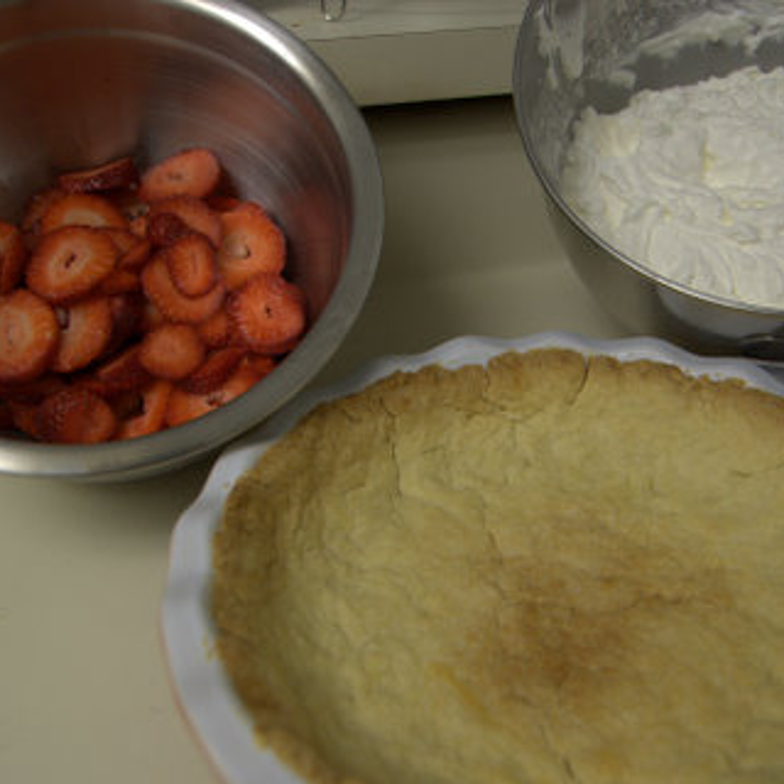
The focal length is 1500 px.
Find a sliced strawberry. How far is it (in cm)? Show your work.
Position in the image: (211, 398)
Opposite edges: (167, 417), (263, 376)
Span in the image = √((263 - 167)² + (417 - 376)²) = 104 px
True span ≈ 3.9 cm
Depth = focal length · true span / span in the image = 1500 · 3.9 / 104 = 56.2 cm
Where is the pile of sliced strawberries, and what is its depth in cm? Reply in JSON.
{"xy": [106, 302], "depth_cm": 57.8}
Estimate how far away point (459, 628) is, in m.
0.520
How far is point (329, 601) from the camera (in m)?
0.524
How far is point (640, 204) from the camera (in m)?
0.616
